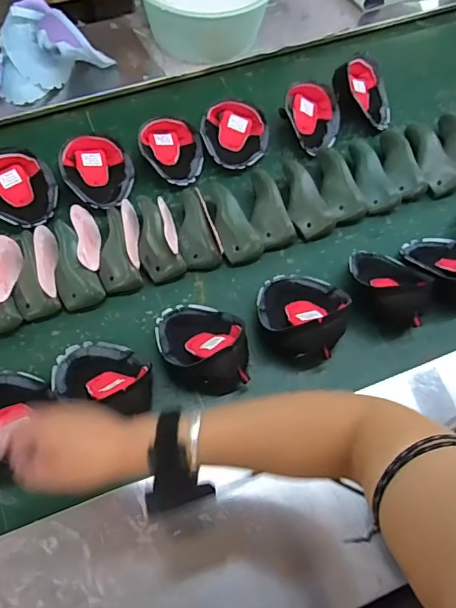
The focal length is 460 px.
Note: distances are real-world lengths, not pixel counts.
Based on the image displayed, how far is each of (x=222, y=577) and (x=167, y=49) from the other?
1079mm

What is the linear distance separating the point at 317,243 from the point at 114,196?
38.9 centimetres

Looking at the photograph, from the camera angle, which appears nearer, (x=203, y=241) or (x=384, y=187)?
(x=203, y=241)

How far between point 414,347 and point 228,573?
46.3 cm

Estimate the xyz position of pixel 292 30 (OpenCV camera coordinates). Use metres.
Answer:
(0.152, -0.654, 1.179)

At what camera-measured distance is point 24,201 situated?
84.5cm

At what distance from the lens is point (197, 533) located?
55.7 cm

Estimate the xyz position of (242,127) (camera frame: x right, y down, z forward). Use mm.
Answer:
(26, -352, 963)

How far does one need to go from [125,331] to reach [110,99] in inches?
22.32

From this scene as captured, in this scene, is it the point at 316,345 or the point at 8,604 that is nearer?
the point at 8,604

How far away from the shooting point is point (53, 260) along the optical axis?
0.771 m

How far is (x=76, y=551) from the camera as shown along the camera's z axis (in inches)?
21.04

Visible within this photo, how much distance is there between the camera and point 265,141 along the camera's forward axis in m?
0.960

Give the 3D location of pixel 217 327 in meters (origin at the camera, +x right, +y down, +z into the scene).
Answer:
(-0.017, 0.040, 0.722)

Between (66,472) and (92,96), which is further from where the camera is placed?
(92,96)

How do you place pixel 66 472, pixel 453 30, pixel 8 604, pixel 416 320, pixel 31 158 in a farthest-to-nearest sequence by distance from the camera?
pixel 453 30 > pixel 31 158 > pixel 416 320 > pixel 8 604 > pixel 66 472

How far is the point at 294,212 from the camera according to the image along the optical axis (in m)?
0.864

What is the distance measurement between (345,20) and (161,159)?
2.133 feet

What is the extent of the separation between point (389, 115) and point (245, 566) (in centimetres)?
94.8

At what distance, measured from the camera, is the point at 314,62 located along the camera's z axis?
113.6 cm

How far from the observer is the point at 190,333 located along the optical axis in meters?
0.719

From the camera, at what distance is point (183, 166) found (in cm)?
92.4

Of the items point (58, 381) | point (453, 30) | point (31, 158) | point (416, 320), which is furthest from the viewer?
point (453, 30)
